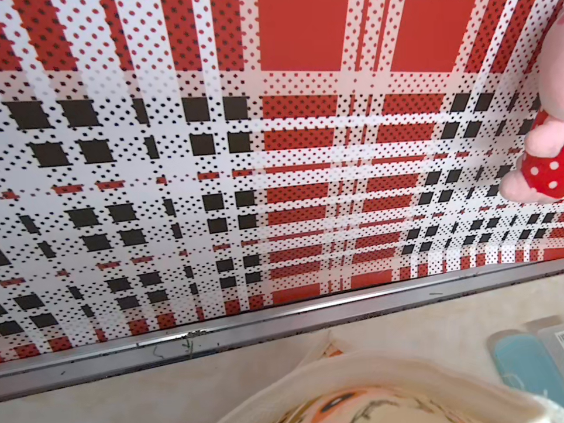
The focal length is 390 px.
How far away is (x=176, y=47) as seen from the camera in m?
0.33

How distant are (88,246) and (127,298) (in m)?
0.09

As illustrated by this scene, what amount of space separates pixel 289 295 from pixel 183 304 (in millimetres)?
137

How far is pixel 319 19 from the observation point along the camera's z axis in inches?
12.98

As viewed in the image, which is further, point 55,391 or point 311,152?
point 55,391

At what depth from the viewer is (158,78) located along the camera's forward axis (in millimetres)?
348

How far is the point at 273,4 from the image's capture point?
319mm

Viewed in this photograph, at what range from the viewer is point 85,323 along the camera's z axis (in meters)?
0.53

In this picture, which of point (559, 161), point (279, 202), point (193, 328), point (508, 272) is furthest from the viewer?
point (508, 272)

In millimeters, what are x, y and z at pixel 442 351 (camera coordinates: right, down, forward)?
(215, 178, 486)

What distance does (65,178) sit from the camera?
1.299ft

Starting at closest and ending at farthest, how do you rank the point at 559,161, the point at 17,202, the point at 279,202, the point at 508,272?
the point at 559,161
the point at 17,202
the point at 279,202
the point at 508,272

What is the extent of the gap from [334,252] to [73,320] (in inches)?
12.16

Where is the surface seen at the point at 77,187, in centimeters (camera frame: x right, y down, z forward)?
(-16.5, -1.5, 40.4)

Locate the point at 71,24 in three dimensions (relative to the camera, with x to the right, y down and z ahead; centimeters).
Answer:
(-12.7, -11.0, 31.6)

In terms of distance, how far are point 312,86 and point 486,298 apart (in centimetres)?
40.0

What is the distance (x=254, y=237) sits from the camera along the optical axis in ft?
1.60

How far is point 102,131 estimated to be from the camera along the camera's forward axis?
372mm

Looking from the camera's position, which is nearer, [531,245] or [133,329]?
[133,329]

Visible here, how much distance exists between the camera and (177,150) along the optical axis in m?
0.39

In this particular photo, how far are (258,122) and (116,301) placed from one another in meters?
0.27

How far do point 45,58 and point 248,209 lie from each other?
197mm

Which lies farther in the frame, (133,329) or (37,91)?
(133,329)
